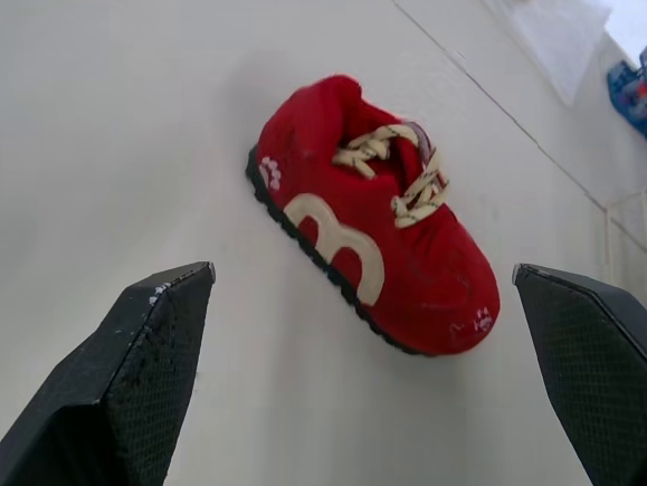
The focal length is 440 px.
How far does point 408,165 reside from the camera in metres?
0.196

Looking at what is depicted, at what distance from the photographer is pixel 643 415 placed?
0.201 ft

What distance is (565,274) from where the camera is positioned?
87 millimetres

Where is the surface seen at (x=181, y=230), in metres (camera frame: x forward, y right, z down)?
(0.184, -0.059, -0.005)

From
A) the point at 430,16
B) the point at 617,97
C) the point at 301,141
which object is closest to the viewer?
the point at 301,141

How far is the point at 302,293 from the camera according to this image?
0.205 metres

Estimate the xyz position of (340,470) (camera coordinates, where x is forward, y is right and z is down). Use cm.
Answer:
(18.5, 0.7, 9.7)

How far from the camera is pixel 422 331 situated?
0.210 m

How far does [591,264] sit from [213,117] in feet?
1.062

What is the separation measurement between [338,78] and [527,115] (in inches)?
10.96

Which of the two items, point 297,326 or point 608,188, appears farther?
point 608,188

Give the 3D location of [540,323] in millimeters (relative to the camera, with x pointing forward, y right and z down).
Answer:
(90, 45, 17)

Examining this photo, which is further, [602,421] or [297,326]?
[297,326]

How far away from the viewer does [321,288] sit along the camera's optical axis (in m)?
0.212

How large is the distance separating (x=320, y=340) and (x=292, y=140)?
90 mm

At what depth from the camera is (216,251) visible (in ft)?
0.621

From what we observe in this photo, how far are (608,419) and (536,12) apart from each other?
538 millimetres

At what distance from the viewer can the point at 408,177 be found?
197 millimetres

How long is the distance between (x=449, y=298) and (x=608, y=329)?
0.139 metres

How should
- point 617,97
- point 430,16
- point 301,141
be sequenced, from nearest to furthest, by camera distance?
point 301,141, point 430,16, point 617,97

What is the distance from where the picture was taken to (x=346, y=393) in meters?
0.200

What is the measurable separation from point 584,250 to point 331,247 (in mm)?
267

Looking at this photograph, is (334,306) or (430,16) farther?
(430,16)
